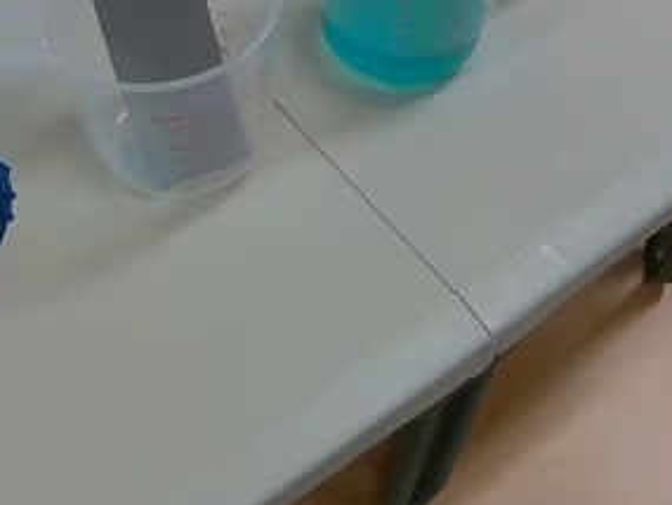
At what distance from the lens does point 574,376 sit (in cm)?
61.2

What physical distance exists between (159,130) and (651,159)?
21.9cm

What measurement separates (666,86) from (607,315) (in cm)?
23.0

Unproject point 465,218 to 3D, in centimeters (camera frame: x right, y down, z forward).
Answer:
(5.4, -1.5, 39.6)

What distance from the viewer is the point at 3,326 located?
1.163 feet

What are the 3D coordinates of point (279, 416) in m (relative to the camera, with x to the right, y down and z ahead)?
(-0.021, 0.059, 0.345)

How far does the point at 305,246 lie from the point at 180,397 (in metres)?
0.080

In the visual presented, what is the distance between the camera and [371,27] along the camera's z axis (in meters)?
0.407

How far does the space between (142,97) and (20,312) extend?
98mm

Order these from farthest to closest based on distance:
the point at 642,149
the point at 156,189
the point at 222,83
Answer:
the point at 642,149 > the point at 156,189 > the point at 222,83

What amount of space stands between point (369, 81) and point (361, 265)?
0.098 metres

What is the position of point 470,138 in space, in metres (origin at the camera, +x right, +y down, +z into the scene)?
(0.060, -0.052, 0.419)

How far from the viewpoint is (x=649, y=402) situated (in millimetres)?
606

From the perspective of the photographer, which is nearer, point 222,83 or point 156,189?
point 222,83

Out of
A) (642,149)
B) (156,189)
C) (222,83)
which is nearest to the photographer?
(222,83)

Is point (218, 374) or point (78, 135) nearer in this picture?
point (218, 374)

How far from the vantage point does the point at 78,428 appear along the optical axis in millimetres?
337

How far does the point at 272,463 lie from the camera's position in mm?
336

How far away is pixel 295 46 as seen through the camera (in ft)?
1.449

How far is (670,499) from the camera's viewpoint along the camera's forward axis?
1.888 ft

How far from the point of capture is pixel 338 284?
375mm

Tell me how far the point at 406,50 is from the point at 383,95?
2.5cm
